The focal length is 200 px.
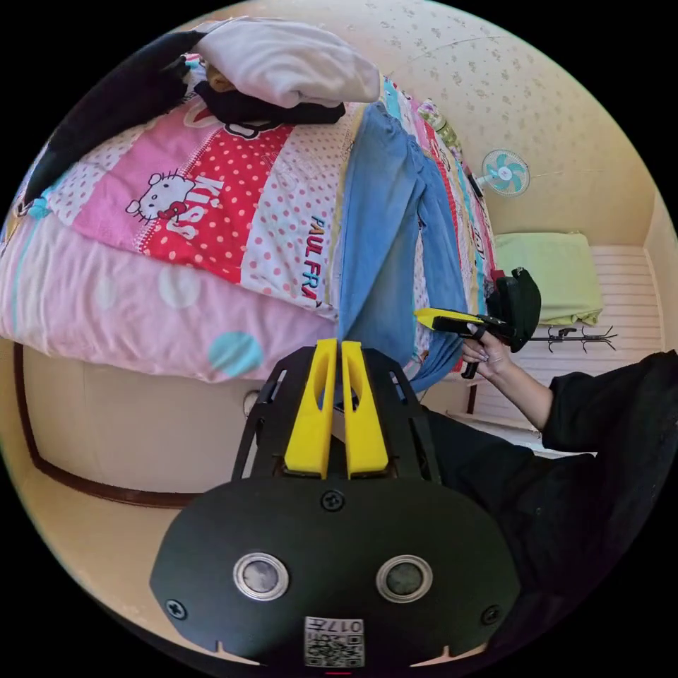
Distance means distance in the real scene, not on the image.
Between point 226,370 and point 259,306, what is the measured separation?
84 mm

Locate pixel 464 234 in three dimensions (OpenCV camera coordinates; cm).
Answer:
(50.0, -46.0, 64.6)

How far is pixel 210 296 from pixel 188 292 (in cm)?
2.3

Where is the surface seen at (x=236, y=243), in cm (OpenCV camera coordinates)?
(-11.5, -11.2, 18.1)

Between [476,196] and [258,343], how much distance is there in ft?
5.282

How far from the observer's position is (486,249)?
88.0cm

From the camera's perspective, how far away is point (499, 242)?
5.225 feet

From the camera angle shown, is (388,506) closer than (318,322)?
Yes

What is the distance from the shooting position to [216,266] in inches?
6.08

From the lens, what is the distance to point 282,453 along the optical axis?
6.3 centimetres

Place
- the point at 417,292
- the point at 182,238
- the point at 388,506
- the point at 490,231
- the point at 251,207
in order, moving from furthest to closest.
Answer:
the point at 490,231, the point at 417,292, the point at 251,207, the point at 182,238, the point at 388,506

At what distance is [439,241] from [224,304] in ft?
1.749

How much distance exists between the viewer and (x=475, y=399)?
2.296 m

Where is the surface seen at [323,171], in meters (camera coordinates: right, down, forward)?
(-0.031, -0.283, 0.247)

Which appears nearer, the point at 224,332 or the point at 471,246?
the point at 224,332

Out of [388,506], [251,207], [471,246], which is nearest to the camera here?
[388,506]

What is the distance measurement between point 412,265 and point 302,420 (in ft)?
1.283

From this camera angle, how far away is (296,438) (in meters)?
0.068

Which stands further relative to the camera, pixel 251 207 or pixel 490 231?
pixel 490 231

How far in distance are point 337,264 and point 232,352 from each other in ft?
0.580

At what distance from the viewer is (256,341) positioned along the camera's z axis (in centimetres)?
20.5

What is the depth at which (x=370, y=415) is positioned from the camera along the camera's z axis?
7.8 centimetres

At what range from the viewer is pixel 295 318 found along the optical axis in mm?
223
